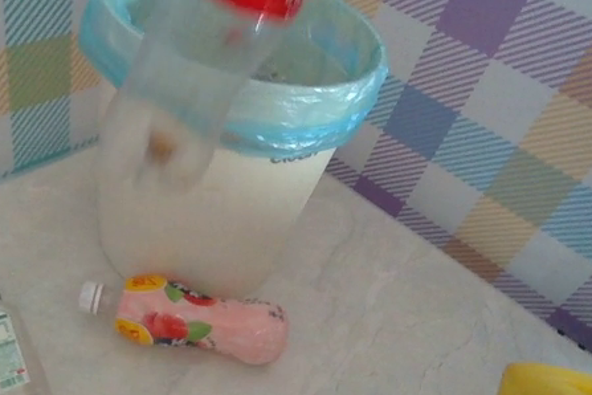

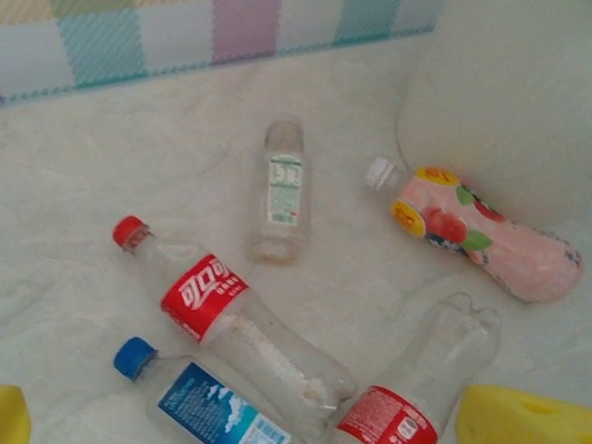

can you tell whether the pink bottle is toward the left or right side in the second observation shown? right
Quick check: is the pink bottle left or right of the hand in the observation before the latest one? left
